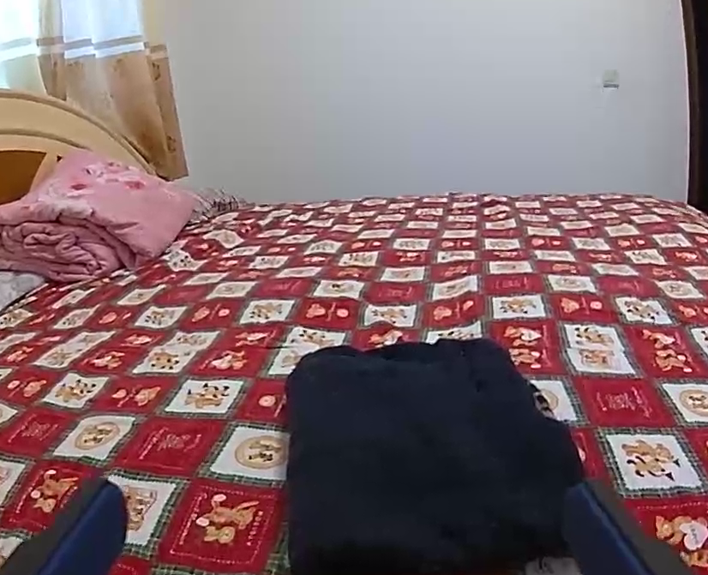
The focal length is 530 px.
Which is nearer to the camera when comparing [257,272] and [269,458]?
[269,458]

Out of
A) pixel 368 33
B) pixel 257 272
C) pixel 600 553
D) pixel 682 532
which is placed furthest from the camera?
pixel 368 33

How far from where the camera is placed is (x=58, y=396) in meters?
0.585

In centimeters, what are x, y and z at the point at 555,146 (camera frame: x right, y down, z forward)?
(95.4, -68.2, 231.8)

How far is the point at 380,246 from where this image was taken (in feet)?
3.656

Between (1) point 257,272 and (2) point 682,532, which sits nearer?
(2) point 682,532

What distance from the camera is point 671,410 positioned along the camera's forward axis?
0.453 meters

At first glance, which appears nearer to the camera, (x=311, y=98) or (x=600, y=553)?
(x=600, y=553)

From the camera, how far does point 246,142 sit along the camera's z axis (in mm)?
2438

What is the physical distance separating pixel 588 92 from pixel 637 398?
7.202 ft

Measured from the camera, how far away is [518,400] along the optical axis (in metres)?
0.394

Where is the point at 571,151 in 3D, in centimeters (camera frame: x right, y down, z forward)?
(103.7, -66.7, 231.3)

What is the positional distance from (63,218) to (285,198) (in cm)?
147.5

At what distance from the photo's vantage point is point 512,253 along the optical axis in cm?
99.7

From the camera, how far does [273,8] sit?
225.0 cm

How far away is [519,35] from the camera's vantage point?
2.187 meters

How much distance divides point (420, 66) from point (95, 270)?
177.3 cm

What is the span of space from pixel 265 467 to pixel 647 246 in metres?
0.903

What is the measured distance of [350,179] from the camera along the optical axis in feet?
8.105

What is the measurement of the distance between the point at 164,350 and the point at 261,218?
913mm

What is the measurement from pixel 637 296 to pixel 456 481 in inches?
21.86

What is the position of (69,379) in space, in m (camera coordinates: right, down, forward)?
(-0.386, 0.118, 0.629)

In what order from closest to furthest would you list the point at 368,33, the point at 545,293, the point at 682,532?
the point at 682,532
the point at 545,293
the point at 368,33
